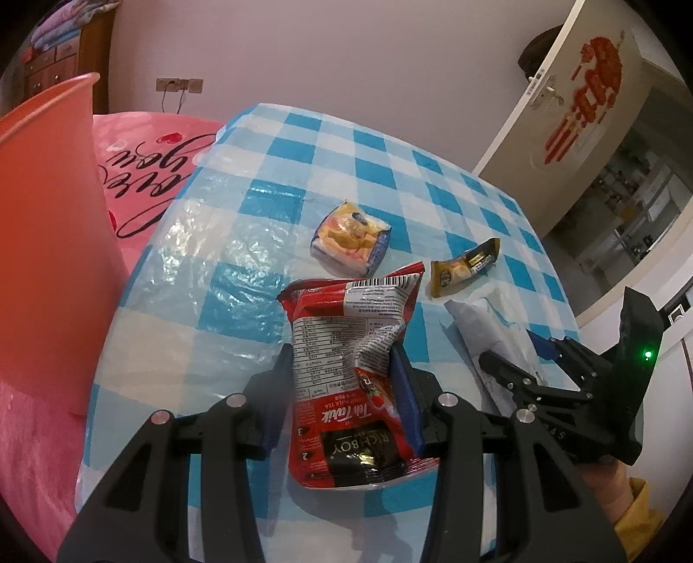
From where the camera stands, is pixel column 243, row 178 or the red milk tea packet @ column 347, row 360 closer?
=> the red milk tea packet @ column 347, row 360
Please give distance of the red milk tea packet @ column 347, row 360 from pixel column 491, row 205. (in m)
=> 0.462 m
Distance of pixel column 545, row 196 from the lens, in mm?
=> 1210 mm
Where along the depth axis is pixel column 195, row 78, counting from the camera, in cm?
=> 98.7 cm
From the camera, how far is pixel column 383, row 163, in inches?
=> 14.2 in
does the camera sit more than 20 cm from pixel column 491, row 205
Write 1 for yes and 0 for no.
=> 1
